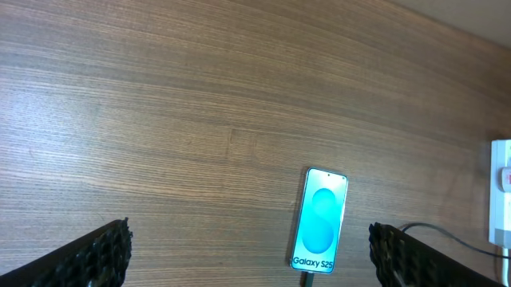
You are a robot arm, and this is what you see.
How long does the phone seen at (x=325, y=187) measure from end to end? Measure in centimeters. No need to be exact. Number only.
15
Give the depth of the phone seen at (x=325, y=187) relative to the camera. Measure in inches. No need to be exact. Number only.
15
